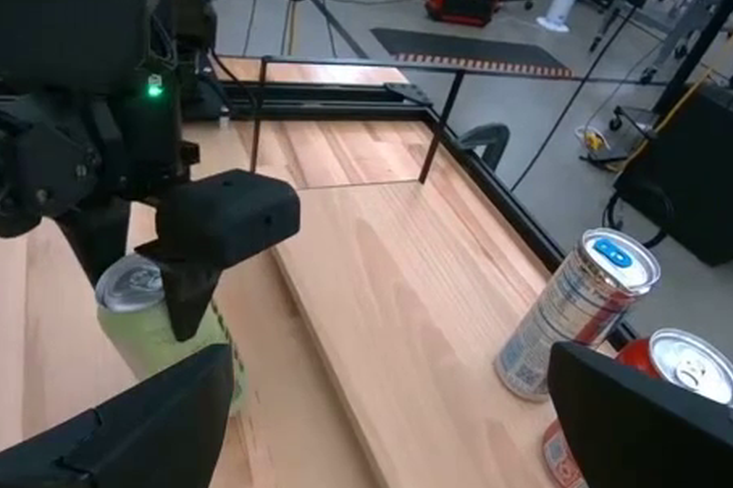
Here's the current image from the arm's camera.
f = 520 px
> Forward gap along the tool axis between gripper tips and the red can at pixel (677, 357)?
0.162 m
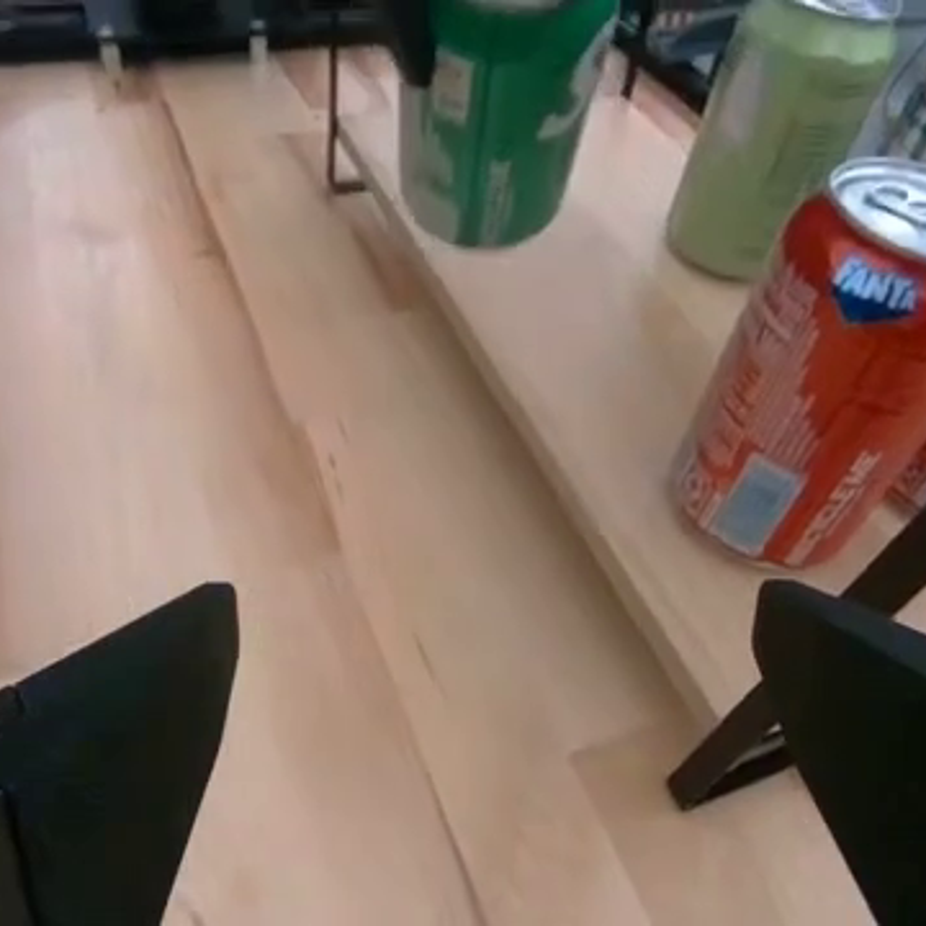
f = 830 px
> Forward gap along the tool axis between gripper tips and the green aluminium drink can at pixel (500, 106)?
0.171 m
